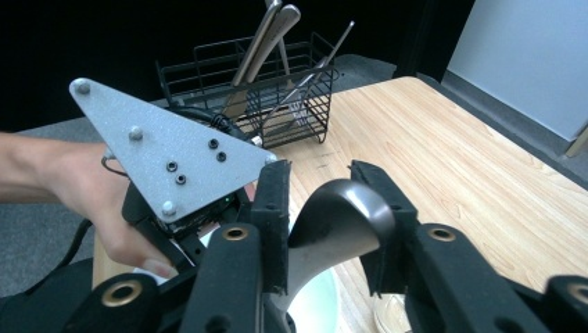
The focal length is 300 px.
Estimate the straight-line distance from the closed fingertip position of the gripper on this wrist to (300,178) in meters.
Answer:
0.306

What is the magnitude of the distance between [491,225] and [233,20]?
136.8 centimetres

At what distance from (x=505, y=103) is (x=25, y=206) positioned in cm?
219.3

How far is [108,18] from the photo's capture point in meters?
1.203

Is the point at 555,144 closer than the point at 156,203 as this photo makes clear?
No

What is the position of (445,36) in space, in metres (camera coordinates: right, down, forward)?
(0.707, -0.599, 1.382)

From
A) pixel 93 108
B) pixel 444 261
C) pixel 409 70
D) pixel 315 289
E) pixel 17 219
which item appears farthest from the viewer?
pixel 409 70

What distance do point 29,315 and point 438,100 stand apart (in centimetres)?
68.5

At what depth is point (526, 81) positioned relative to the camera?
4.510 feet

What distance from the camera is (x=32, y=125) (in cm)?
136.3

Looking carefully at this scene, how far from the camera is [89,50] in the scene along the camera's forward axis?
1256mm

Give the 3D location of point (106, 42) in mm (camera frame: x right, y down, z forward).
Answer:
(-787, -522, 1258)

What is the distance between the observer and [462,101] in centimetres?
163.0

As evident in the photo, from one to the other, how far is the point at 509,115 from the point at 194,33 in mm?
1561

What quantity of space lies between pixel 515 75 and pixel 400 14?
0.617 m

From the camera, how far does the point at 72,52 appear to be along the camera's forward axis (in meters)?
1.237

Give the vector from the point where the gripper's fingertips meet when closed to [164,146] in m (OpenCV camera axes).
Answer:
(-0.070, -0.016, 0.030)

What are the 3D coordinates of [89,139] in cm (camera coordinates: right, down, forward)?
(-97.5, -12.9, 143.2)

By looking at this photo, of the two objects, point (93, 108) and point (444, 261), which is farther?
point (93, 108)

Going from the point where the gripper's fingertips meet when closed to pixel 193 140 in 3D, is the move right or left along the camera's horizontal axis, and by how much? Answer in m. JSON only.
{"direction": "left", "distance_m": 0.058}

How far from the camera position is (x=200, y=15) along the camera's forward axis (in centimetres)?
132.2

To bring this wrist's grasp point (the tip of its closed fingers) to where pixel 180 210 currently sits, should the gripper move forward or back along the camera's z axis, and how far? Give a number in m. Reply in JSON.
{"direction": "forward", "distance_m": 0.032}

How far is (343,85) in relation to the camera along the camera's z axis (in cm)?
164.7

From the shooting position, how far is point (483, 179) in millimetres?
414

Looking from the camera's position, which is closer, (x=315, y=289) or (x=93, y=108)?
(x=93, y=108)

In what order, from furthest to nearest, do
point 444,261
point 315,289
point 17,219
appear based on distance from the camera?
point 17,219, point 315,289, point 444,261

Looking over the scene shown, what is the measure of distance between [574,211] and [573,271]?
0.312 feet
